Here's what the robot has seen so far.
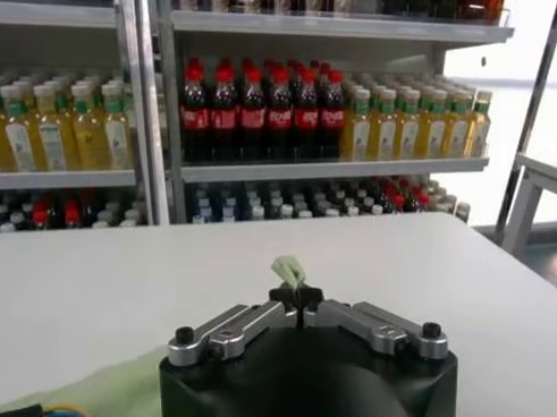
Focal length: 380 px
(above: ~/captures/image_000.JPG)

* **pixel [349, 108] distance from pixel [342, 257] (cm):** 67
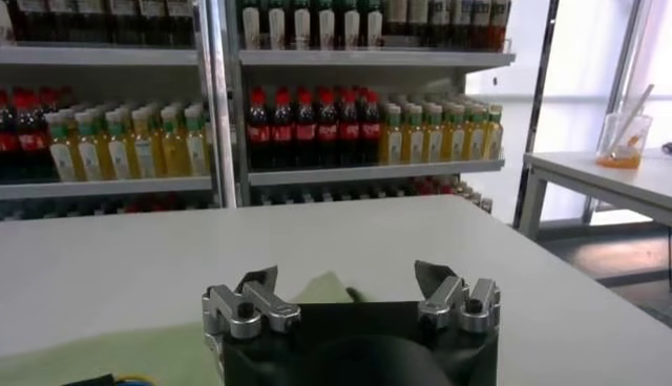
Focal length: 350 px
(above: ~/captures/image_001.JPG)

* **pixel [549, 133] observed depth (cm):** 200
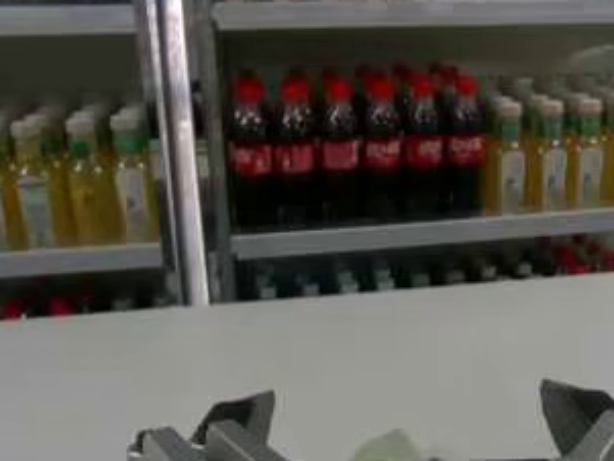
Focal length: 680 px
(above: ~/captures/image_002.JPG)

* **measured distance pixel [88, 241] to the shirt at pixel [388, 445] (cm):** 83
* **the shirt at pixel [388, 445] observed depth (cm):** 41
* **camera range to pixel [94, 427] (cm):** 46
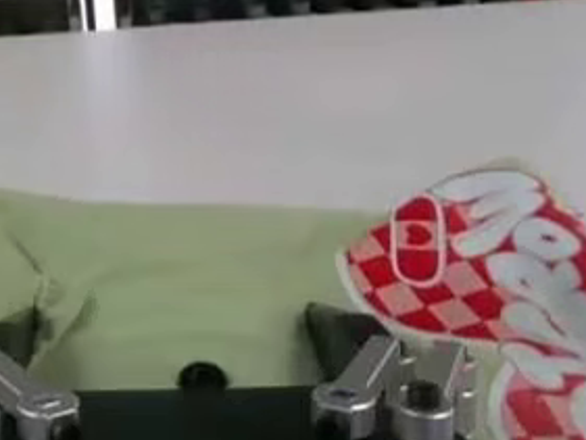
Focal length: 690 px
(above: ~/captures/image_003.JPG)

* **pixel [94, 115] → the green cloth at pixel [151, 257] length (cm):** 14
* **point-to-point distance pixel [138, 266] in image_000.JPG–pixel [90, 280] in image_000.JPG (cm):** 5
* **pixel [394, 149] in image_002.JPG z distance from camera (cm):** 111
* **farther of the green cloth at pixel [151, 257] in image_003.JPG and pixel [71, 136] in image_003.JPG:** pixel [71, 136] in image_003.JPG
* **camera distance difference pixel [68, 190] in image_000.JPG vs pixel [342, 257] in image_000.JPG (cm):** 64
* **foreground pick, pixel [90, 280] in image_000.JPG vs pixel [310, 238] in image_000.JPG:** pixel [90, 280] in image_000.JPG
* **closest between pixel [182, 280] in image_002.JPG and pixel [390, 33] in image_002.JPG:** pixel [182, 280] in image_002.JPG
